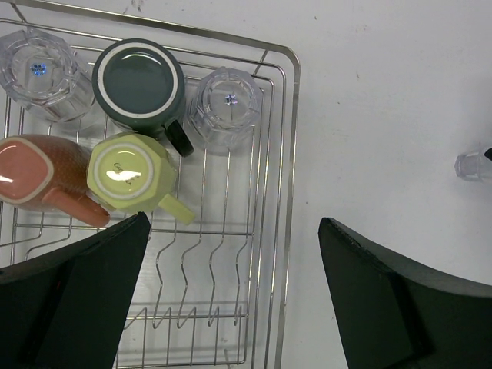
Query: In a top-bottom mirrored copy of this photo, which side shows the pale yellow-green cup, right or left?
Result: left
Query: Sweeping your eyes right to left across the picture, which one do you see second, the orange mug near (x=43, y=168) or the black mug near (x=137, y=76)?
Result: the orange mug
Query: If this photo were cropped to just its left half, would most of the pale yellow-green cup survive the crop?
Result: yes
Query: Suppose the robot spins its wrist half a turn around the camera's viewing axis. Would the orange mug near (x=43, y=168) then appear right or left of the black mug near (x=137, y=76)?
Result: right
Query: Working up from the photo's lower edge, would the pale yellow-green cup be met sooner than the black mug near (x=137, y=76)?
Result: yes
